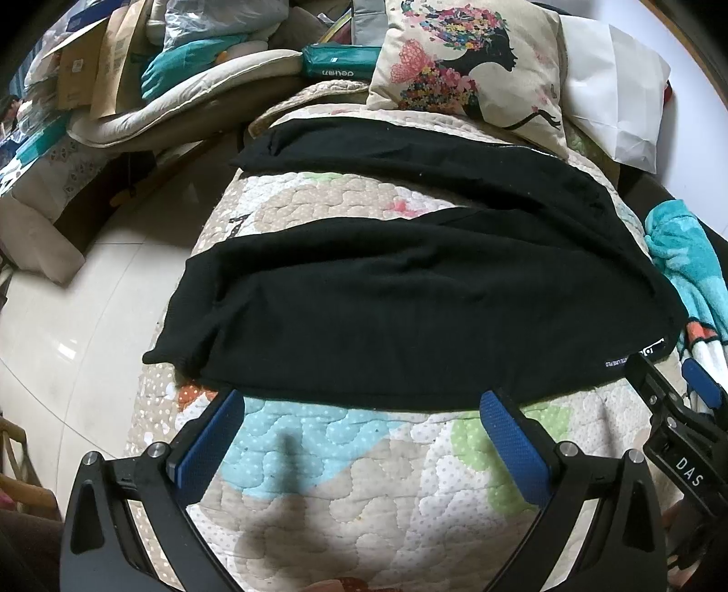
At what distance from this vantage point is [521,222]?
0.238 metres

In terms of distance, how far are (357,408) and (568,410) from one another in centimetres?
15.5

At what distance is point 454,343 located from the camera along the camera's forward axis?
173 mm

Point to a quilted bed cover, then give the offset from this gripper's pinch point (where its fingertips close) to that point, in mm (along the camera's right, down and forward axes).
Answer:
[364,478], offset (1, 56, -3)

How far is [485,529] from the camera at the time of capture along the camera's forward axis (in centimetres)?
10.9

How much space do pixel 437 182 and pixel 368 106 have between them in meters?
0.259

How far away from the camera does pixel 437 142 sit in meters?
0.309

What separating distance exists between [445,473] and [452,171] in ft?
0.877

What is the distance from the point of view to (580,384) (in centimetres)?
16.2

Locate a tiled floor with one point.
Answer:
(68, 342)

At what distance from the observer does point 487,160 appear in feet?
0.967

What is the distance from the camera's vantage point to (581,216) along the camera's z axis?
254mm

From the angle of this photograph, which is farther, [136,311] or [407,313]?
[136,311]

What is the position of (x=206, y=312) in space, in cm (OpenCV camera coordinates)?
(-10.1, 0.4, 16.2)

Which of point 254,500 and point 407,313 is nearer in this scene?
point 254,500

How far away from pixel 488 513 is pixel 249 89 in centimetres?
64.4

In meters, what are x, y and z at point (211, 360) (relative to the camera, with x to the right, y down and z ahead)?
(-0.087, 0.032, 0.143)

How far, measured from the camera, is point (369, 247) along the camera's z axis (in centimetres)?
19.9
